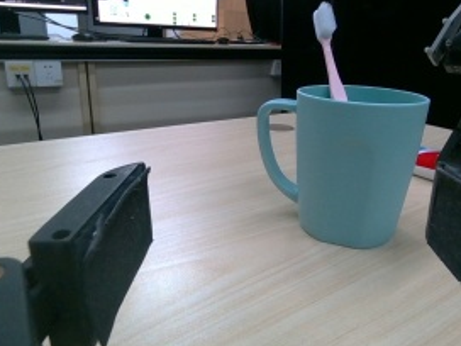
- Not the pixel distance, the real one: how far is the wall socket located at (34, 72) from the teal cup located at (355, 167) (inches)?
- About 53.3 in apart.
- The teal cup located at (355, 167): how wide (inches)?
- 4.4 in or so.
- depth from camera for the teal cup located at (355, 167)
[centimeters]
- Depth: 22.8 cm.
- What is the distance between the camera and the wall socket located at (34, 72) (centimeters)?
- About 126.4 cm.
